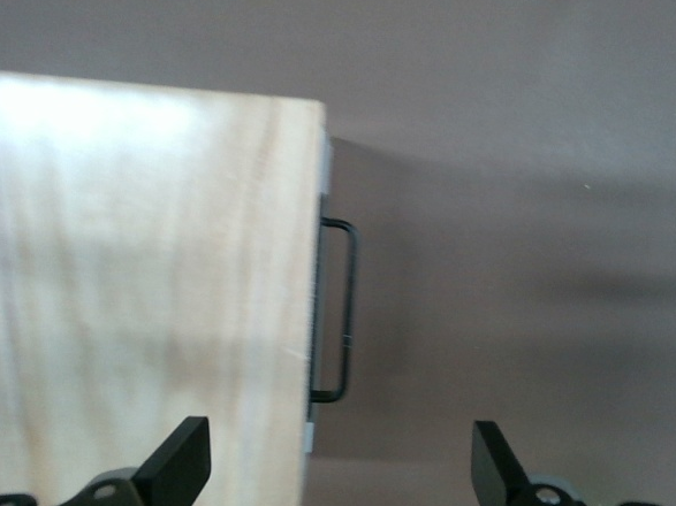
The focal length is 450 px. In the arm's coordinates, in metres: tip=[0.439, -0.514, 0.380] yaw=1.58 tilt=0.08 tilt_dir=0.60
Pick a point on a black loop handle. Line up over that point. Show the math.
Black loop handle: pixel (351, 232)
Spot straight below the gripper: (347, 280)
Gap right in the picture ≈ 0.008 m
Gap up in the picture ≈ 0.058 m
Picture right, in the arm's axes = (cos(yaw), sin(yaw)) = (cos(1.58), sin(1.58)) = (-0.009, 1.000)
Picture up, in the arm's axes = (-sin(yaw), cos(yaw)) = (-1.000, -0.009)
Move = gap right · picture right + gap up · picture up = 0.008 · (-0.009, 1.000) + 0.058 · (-1.000, -0.009) = (-0.058, 0.007) m
New position = tip + move = (0.439, -0.514) + (-0.058, 0.007) = (0.381, -0.507) m
Distance to move = √((-0.058)² + 0.007²) = 0.058 m
Lined up already (within 0.02 m)? 0.058 ≥ 0.02, so no
